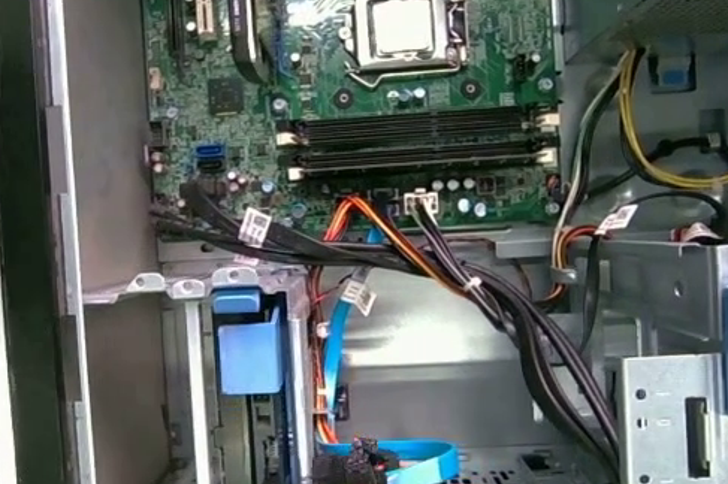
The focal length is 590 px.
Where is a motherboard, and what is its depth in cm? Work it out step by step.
Location: (347, 32)
Endpoints: (148, 61), (551, 47)
Apparent size = √((551 − 148)² + (61 − 47)²) = 403 px
Actual size ≈ 24.1 cm
Depth = focal length × actual size / apparent size = 590 × 24.1 / 403 = 35.3 cm
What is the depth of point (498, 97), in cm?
34.7
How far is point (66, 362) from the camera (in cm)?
21.4
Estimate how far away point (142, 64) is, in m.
0.364
